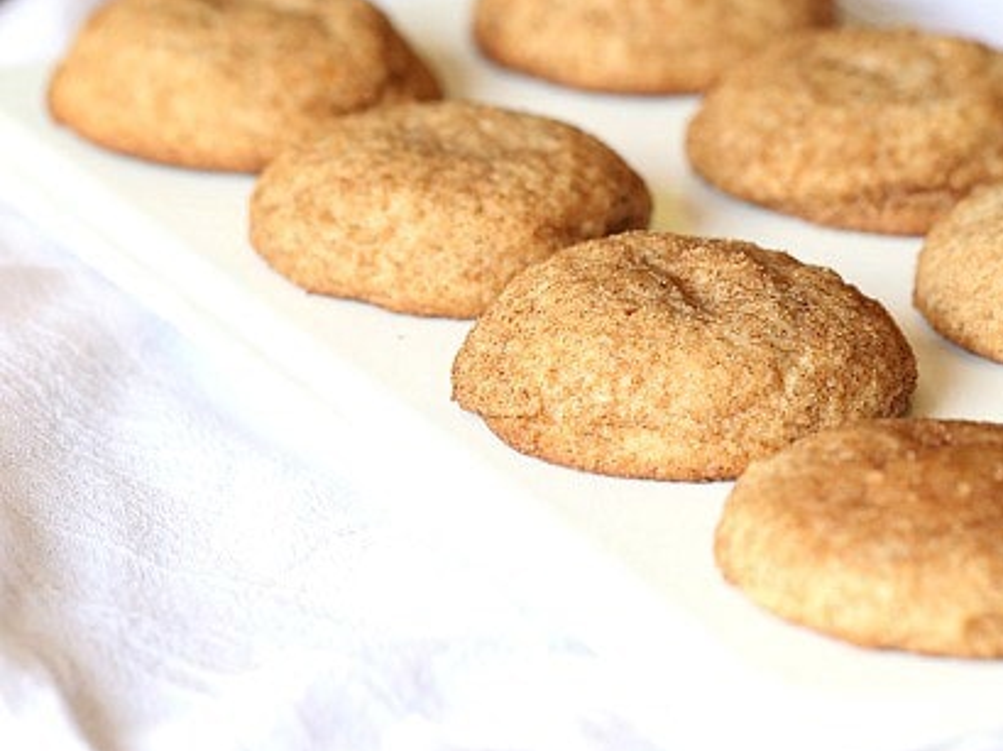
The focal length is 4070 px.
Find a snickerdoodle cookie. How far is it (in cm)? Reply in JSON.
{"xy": [678, 358], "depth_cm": 64.4}
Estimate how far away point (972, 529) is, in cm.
60.4
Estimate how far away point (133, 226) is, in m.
0.716
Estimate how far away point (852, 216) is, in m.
0.718
